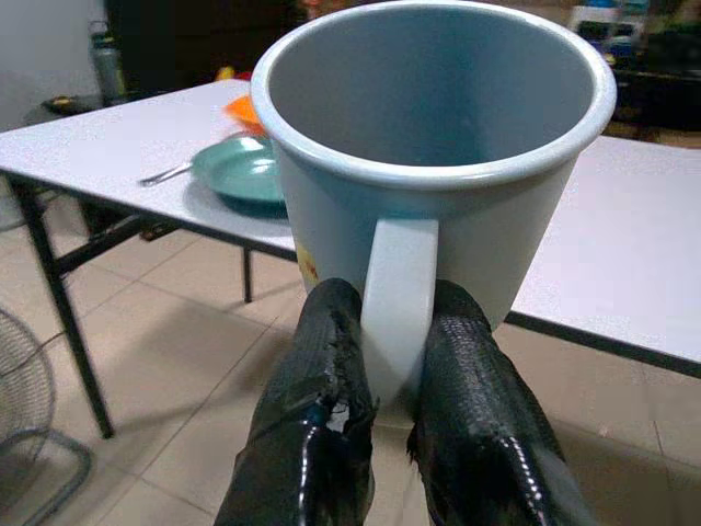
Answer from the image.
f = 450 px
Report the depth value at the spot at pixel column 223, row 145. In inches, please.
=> 21.6 in.
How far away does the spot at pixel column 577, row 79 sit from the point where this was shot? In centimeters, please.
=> 9.8 cm.
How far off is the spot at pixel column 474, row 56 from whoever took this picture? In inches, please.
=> 4.9 in.
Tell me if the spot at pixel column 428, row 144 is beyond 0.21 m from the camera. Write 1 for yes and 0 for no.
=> 0
